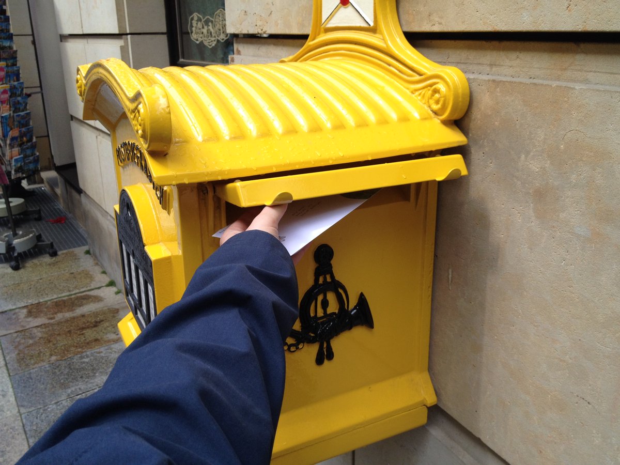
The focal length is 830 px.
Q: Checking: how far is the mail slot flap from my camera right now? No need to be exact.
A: 937 mm
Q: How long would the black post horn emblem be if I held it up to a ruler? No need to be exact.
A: 149 mm
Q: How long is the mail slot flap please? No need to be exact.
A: 283 mm
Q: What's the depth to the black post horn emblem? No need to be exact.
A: 1074 mm
